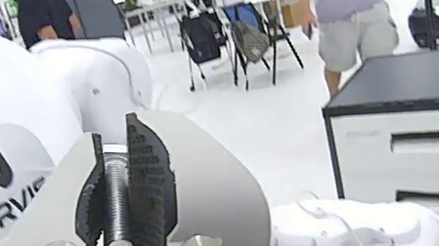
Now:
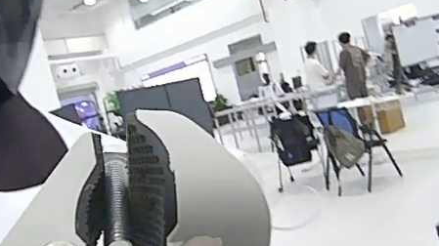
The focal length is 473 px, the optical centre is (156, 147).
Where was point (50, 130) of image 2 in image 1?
out of view
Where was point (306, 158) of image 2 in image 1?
[215, 55]
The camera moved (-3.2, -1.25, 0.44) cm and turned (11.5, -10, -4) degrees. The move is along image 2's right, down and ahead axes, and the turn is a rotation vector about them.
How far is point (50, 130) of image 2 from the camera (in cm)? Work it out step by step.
Same point in image 1: out of view, so can't triangulate
Estimated depth ~ 36.2 cm
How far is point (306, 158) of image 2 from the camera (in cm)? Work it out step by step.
Same point in image 1: (215, 55)
Lens distortion: small
Without the rotation = (215, 55) rotated by (-11.5, 10, 4) degrees = (303, 157)
Parallax in x = 303 - 306 = -3 px, too small to triangulate
Estimated depth ~ 440.0 cm
